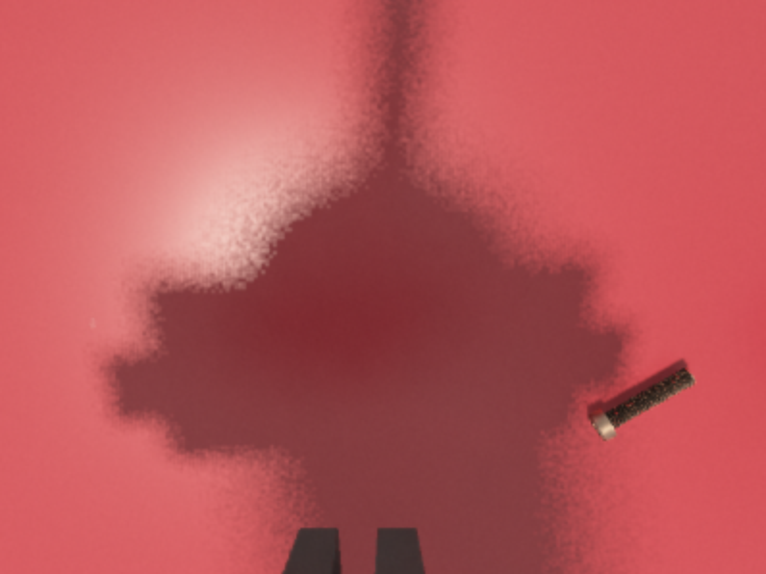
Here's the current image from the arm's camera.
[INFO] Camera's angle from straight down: 17°
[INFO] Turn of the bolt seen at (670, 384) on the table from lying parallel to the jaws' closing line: 31°
